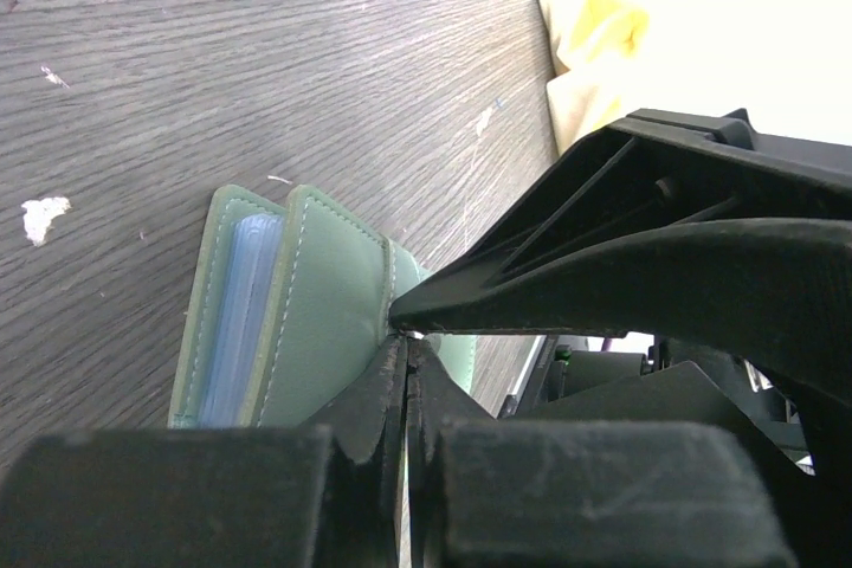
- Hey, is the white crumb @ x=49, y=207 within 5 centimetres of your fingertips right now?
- no
